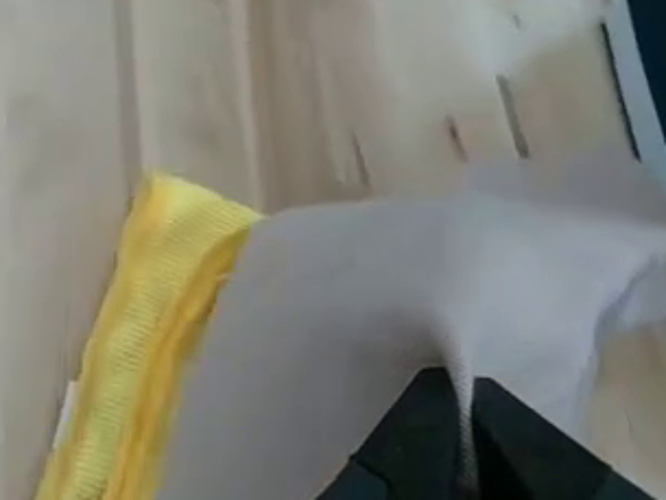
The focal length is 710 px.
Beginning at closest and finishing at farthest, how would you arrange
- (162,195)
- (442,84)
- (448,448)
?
1. (448,448)
2. (162,195)
3. (442,84)

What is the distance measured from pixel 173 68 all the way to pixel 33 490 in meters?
0.166

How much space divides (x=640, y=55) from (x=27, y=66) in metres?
0.410

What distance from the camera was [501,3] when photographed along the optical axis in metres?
0.467

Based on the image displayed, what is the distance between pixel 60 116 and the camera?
25.2 cm

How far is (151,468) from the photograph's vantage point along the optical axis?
0.213 meters

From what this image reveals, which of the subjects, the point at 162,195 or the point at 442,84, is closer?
the point at 162,195

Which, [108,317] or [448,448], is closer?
[448,448]

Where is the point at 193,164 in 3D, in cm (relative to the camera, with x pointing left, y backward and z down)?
(5.2, -27.4, -3.2)

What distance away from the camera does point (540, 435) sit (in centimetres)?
8.0

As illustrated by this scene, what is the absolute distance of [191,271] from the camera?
249mm

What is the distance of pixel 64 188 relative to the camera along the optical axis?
241 millimetres

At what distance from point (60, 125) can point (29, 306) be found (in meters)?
0.067

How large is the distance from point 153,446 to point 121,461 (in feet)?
0.034

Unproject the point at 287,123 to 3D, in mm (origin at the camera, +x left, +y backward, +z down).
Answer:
(19, -311, -54)

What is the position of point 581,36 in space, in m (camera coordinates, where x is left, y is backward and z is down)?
(-0.186, -0.520, -0.159)

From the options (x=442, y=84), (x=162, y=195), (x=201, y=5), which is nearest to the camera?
(x=162, y=195)

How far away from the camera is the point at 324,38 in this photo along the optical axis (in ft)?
1.146

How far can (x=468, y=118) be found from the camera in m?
0.391

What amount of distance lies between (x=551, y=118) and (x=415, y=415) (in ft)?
1.293

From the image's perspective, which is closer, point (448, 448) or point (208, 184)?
point (448, 448)

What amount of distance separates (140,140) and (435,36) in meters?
0.207

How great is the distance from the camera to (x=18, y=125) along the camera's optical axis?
242mm
